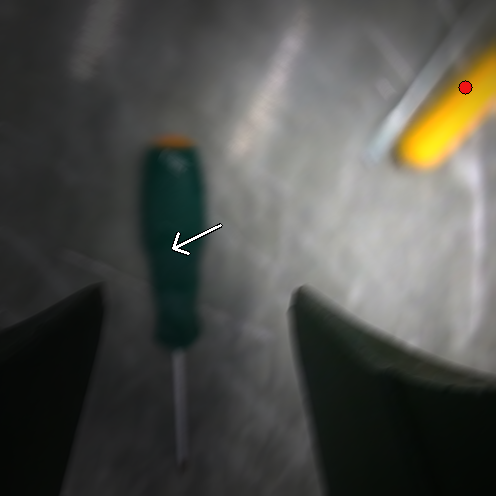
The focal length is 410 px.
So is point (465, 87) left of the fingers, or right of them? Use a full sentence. Point (465, 87) lies to the gripper's right.
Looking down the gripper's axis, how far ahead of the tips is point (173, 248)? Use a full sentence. Only counting the approach direction, point (173, 248) is forward of the fingertip plane by 2.4 centimetres.
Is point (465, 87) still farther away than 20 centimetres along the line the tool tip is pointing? no
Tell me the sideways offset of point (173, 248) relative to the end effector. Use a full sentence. In the left-right direction, point (173, 248) is displaced from the claw by 1.0 centimetres to the left.
